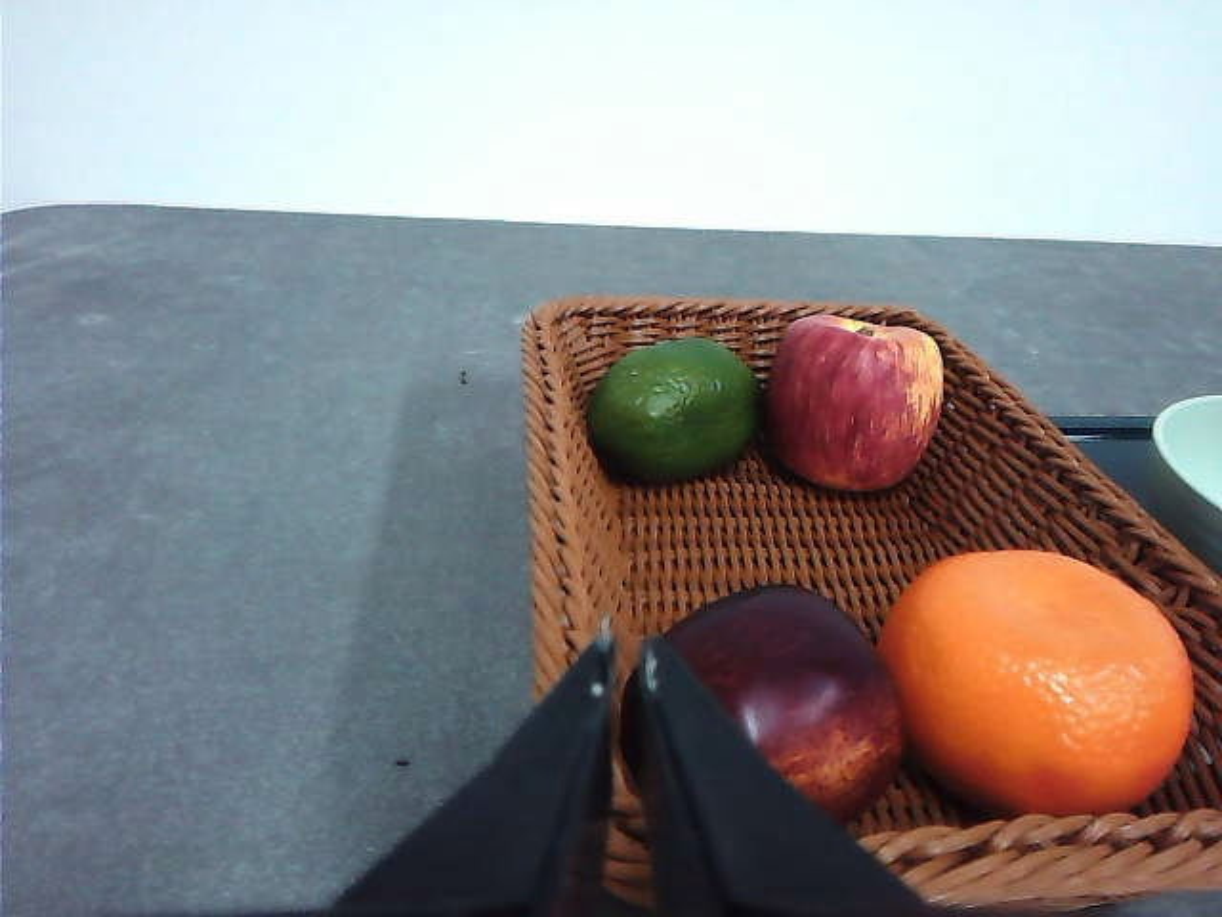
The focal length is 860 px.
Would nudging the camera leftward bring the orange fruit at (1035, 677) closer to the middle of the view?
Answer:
No.
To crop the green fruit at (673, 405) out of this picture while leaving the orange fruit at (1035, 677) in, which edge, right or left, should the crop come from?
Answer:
Left.
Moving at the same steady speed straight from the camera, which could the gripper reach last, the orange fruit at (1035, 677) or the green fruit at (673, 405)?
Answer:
The green fruit.
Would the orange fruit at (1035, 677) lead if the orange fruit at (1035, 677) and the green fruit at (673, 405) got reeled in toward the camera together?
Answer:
Yes.
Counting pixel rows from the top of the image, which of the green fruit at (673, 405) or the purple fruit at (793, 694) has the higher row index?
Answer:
The purple fruit.
